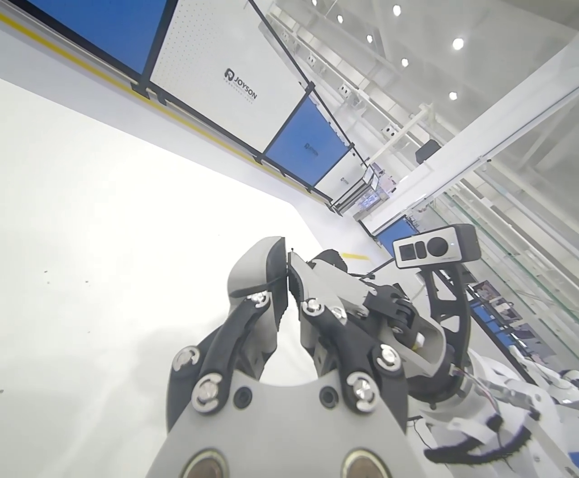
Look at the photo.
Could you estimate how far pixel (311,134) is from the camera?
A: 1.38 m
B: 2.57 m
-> B
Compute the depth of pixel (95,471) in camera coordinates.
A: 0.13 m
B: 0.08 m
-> A
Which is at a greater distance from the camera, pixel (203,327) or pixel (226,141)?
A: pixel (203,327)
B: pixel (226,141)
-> B
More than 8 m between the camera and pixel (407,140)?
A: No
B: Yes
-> A
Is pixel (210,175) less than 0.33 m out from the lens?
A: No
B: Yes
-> A
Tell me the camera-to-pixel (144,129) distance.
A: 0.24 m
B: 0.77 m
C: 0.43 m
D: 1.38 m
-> D
